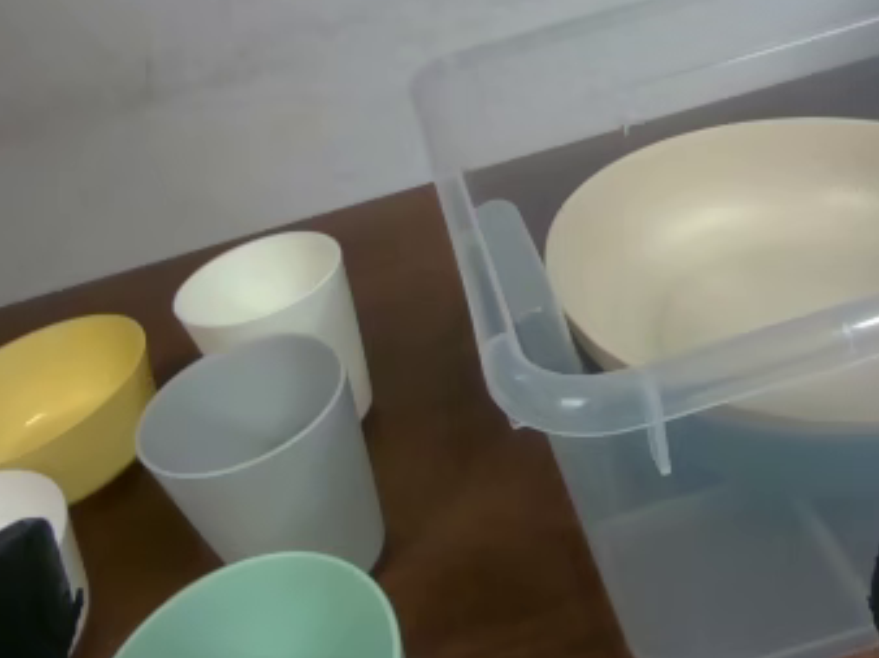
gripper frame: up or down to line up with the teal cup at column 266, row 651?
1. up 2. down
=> 2.
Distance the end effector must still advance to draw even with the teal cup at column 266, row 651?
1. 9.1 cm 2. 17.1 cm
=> 1.
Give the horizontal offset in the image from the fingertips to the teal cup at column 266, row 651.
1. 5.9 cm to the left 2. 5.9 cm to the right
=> 1.
